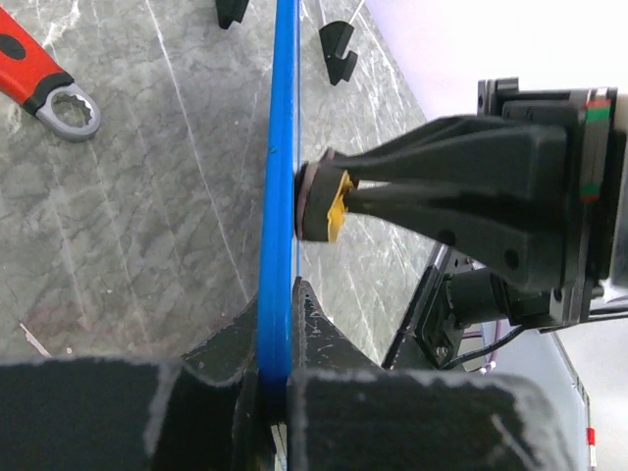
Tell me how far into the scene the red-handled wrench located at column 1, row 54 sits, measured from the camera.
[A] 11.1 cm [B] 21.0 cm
B
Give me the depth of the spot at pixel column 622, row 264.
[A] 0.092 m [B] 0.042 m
A
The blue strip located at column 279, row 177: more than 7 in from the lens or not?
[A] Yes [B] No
B
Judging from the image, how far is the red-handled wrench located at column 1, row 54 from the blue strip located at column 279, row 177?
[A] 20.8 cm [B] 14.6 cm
A
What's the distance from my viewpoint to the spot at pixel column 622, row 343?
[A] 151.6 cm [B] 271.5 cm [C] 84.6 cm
C
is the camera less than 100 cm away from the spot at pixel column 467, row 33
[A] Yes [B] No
A
